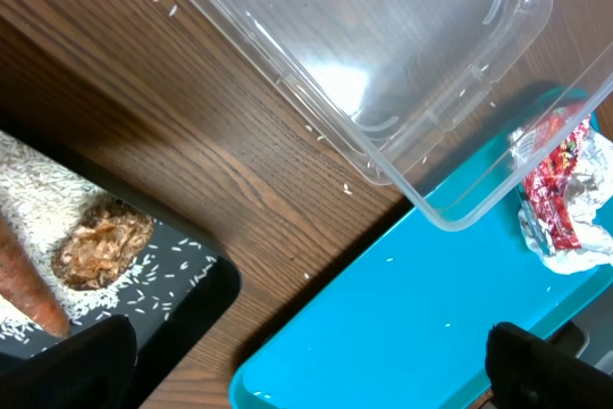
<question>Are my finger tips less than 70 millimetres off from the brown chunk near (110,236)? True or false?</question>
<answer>False</answer>
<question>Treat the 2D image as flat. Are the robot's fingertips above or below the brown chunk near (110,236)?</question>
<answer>Below</answer>
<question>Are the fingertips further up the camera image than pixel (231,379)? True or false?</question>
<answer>True</answer>
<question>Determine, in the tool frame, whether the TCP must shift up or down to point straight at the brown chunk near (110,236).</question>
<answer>Down</answer>
